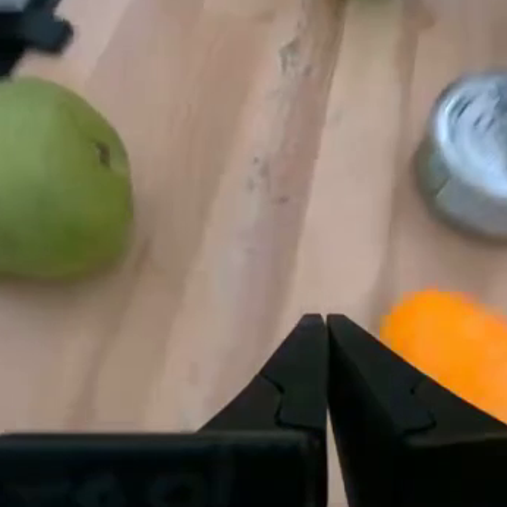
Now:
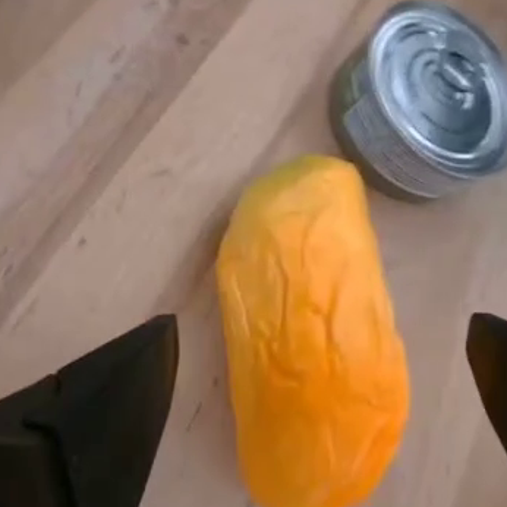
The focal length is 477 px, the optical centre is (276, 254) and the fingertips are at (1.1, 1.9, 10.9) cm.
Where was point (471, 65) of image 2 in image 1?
out of view
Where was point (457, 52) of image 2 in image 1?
out of view
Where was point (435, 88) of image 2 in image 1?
[506, 141]
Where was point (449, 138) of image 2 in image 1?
out of view
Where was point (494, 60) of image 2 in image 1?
out of view
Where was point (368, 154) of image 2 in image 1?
[473, 223]
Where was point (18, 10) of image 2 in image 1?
[167, 236]
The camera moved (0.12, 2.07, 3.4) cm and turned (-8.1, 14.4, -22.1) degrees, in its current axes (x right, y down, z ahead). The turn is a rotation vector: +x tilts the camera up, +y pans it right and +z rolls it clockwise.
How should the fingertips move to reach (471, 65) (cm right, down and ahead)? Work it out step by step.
Match in image 1: out of view, so can't triangulate
Depth: about 21.4 cm
Right of the camera = (x - centre x) * depth / focal length = (471 - 276) * 21.4 / 477 = 8.7 cm
Down from the camera = (y - centre y) * depth / focal length = (65 - 254) * 21.4 / 477 = -8.5 cm
Offset = (right, down, depth) - fingertips = (8.7, -8.5, 21.4) - (1.1, 1.9, 10.9) = (7.6, -10.4, 10.5) cm
Between the fingers? no
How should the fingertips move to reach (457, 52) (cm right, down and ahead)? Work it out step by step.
Match in image 1: out of view, so can't triangulate
Depth: about 21.2 cm
Right of the camera: about 8.2 cm
Down from the camera: about -9.1 cm
Offset = (right, down, depth) - fingertips = (8.2, -9.1, 21.2) - (1.1, 1.9, 10.9) = (7.1, -11.0, 10.3) cm
Between the fingers? no
